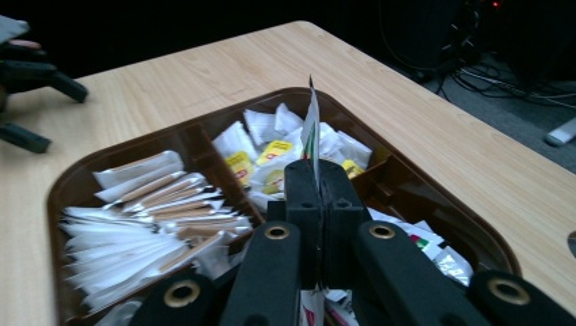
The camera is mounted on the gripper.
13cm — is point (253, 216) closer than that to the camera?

nope

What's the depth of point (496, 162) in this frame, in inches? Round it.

13

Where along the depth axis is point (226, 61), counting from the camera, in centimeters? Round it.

47

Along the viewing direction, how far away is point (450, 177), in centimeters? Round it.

31

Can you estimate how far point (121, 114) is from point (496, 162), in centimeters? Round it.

45

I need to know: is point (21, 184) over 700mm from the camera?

nope

